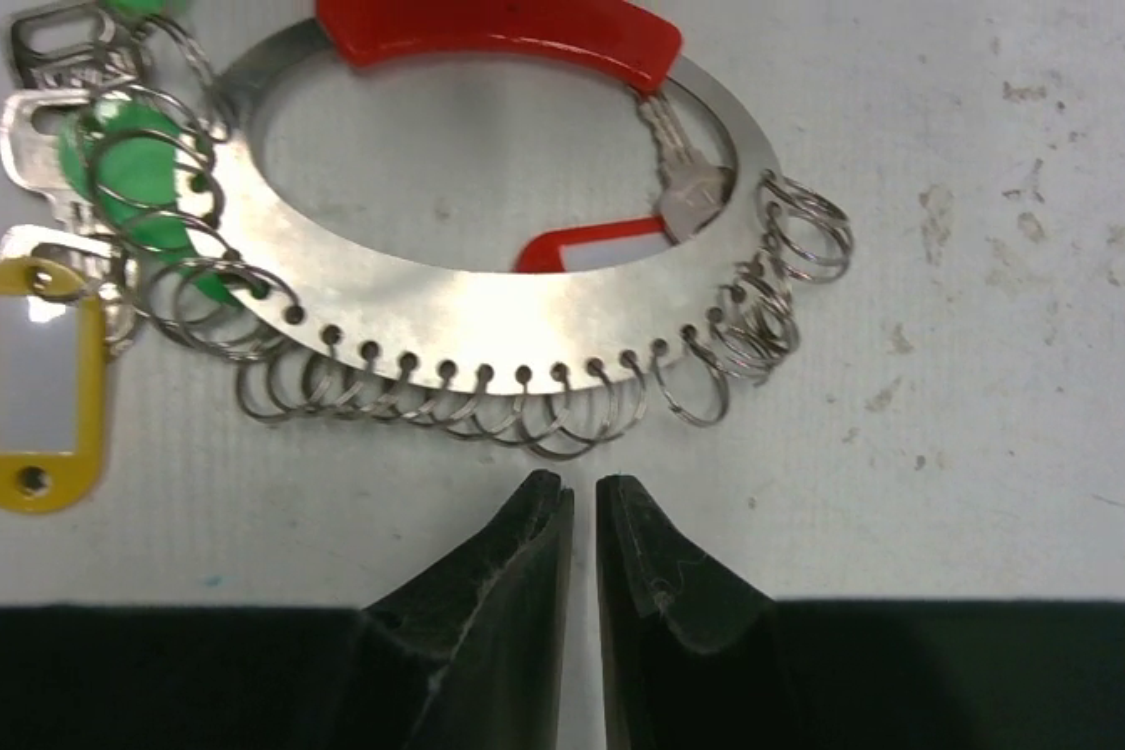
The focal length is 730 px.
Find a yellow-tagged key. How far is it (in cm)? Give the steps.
Pixel: (30, 451)
Endpoints: (31, 513), (36, 258)
Size in pixels = sqrt((36 - 31)**2 + (513 - 258)**2) = 255 px
True size ~ 5.0 cm
Distance = focal length * true size / size in pixels = 730 * 5.0 / 255 = 14.3 cm
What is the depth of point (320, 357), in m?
0.155
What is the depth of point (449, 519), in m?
0.162
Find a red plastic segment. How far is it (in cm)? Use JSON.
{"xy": [603, 34], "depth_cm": 16.7}
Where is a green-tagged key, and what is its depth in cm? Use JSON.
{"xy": [134, 168], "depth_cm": 14.6}
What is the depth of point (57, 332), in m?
0.143
